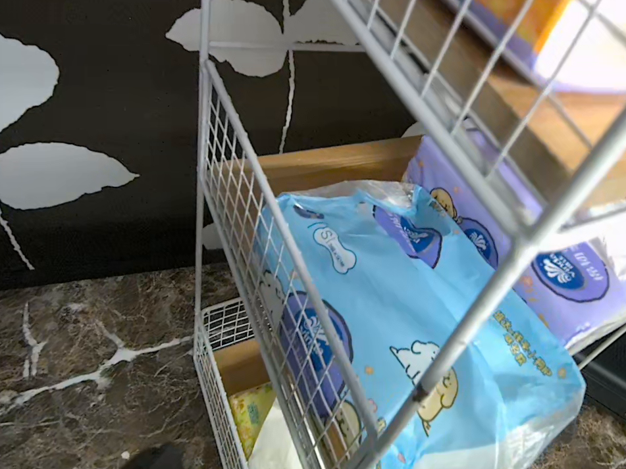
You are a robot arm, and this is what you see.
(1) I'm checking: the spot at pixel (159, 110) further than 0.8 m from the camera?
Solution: No.
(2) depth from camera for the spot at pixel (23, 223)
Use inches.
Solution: 19 in.
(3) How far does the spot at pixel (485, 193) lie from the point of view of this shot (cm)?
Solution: 8 cm.
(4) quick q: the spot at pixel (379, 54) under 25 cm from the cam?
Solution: Yes.
